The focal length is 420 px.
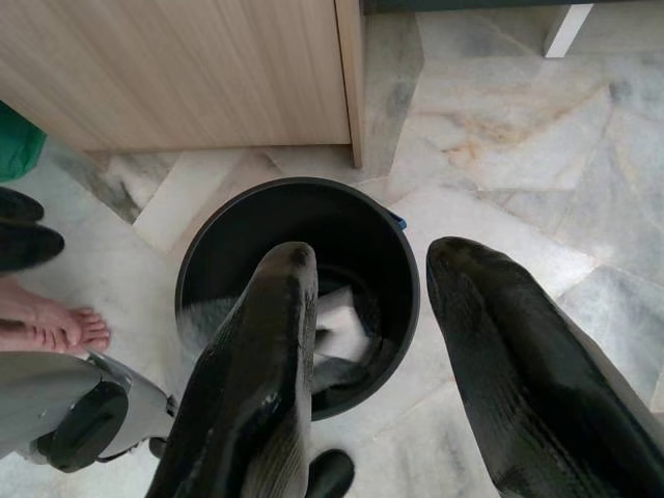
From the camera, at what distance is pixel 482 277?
73 mm

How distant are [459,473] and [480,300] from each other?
0.70 meters

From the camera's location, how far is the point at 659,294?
0.70 meters

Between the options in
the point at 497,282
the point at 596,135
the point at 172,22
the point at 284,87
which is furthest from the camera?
the point at 596,135

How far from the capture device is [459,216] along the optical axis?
77.6cm

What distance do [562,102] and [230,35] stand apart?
24.78 inches

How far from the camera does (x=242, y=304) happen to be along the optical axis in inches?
2.74

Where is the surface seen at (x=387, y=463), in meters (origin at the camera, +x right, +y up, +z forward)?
(0.095, -0.347, 0.671)

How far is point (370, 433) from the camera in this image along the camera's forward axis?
0.68m

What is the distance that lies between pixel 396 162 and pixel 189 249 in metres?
0.46

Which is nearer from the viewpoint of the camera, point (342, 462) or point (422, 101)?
point (342, 462)

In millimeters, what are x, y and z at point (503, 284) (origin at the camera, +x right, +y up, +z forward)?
(29, -7, 69)

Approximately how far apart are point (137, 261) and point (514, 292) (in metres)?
0.87

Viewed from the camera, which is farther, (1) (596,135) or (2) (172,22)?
(1) (596,135)

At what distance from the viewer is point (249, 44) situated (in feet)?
1.79

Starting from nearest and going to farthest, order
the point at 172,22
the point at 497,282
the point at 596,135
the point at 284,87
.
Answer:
1. the point at 497,282
2. the point at 172,22
3. the point at 284,87
4. the point at 596,135

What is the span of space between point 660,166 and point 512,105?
0.28m

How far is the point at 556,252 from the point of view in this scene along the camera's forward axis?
734 millimetres

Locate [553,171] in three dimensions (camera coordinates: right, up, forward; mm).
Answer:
(412, 134, 768)

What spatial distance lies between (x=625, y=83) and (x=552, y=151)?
0.646ft

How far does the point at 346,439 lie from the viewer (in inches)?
27.03

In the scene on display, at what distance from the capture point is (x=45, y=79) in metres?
0.63

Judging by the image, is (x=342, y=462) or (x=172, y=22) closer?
(x=172, y=22)
